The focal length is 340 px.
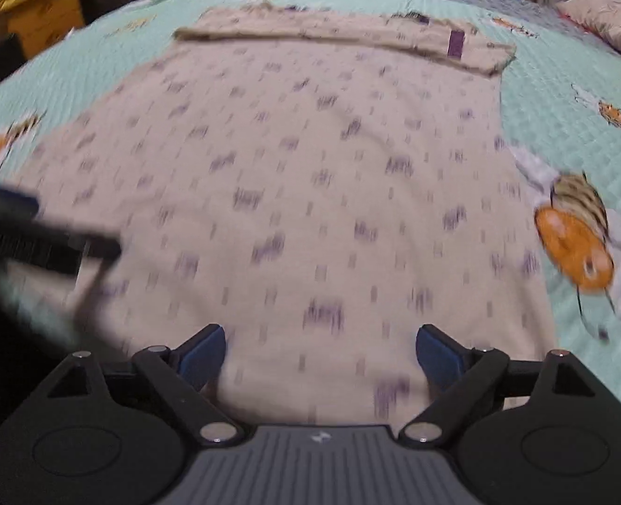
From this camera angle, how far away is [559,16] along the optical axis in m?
0.94

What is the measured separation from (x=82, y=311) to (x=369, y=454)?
18.0 centimetres

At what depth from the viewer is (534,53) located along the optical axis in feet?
1.50

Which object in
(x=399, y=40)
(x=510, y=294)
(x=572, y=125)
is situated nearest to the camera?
(x=510, y=294)

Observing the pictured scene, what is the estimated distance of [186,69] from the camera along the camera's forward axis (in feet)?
1.15

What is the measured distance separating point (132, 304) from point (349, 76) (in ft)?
0.94

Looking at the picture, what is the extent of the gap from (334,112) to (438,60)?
0.686ft

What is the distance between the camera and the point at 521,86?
1.121 feet

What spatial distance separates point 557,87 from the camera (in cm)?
35.9

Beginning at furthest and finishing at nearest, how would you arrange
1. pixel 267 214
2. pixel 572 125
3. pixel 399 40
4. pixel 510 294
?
pixel 399 40, pixel 572 125, pixel 267 214, pixel 510 294

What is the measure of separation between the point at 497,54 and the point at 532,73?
0.06 meters

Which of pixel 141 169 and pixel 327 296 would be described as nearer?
pixel 327 296

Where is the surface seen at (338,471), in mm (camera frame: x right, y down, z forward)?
(4, 36, 49)

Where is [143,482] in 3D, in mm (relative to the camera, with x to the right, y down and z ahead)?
(-27, 37, 42)

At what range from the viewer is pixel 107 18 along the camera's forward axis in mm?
756

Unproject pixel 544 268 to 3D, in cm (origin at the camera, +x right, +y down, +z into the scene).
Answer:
(14.1, 1.0, 17.7)

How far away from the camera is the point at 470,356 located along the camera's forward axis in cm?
9.6

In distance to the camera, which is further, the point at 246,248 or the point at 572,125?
the point at 572,125

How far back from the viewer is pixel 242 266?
7.22 inches

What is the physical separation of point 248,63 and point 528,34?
2.209ft

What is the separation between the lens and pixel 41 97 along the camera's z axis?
0.39 metres

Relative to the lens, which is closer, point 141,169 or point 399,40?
point 141,169

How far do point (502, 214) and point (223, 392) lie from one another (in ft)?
0.62
